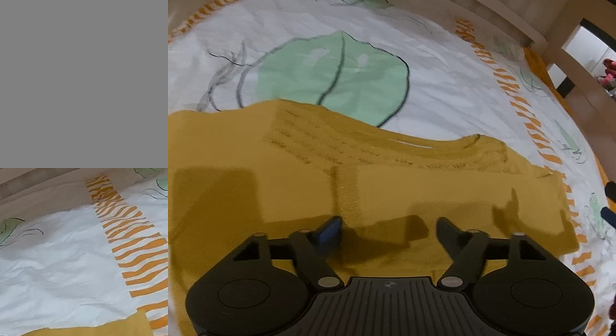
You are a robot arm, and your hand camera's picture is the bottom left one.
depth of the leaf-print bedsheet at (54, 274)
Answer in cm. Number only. 40.8
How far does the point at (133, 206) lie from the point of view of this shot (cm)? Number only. 54.2
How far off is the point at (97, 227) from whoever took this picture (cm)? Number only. 52.7
